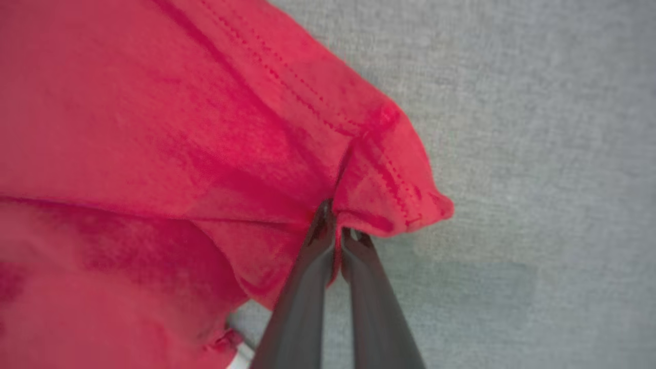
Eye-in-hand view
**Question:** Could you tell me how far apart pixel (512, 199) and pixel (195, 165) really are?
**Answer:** The direct distance between pixel (512, 199) and pixel (195, 165) works out to 12.1cm.

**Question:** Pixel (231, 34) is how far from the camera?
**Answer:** The camera's distance to pixel (231, 34) comes out to 7.9cm.

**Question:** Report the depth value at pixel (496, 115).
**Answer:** Pixel (496, 115) lies at roughly 8.9cm from the camera.

